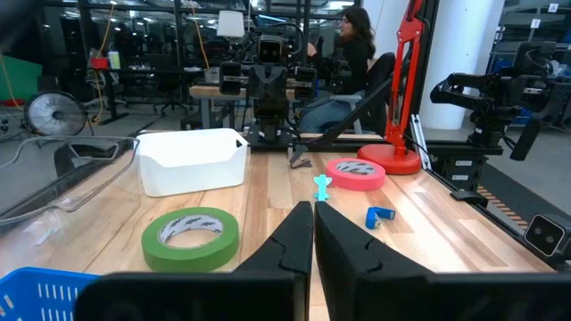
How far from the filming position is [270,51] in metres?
0.556

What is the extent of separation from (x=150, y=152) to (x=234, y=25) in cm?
236.2

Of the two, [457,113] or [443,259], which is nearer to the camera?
[443,259]

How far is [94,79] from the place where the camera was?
4.139 m

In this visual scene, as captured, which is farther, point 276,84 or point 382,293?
point 276,84

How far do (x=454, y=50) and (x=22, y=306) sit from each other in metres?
4.852

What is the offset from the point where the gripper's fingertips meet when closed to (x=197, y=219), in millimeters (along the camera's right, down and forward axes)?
(-138, 61, 303)

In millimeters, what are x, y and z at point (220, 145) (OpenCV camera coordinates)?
(-147, -39, 638)

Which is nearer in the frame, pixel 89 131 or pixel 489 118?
pixel 489 118

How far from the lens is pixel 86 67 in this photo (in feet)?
14.222

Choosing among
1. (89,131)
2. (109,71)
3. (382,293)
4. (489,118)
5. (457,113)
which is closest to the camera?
(382,293)

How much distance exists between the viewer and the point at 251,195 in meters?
0.518

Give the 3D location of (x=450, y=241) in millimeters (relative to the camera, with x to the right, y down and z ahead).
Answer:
(234, 112, 412)

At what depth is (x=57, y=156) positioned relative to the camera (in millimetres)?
596

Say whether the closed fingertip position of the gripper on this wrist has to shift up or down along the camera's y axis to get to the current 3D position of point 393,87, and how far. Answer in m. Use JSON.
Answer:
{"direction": "up", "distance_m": 0.191}

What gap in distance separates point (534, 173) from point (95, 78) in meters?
5.537

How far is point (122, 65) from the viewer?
154.92 inches

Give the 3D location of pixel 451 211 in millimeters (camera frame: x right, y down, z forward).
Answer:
(282, 83, 493)

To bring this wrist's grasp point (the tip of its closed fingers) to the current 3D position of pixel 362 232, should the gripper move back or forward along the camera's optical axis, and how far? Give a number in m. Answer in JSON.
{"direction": "back", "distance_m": 0.031}

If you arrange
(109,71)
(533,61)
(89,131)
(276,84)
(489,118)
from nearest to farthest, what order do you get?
1. (276,84)
2. (533,61)
3. (489,118)
4. (89,131)
5. (109,71)

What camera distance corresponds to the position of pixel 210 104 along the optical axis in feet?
6.629

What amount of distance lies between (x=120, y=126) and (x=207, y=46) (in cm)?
158.1

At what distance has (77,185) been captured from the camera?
534mm

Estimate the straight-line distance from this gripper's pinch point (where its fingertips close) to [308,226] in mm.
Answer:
28

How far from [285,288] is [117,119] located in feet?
15.975

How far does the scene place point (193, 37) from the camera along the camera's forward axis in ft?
12.830

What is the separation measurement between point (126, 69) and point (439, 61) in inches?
169.87
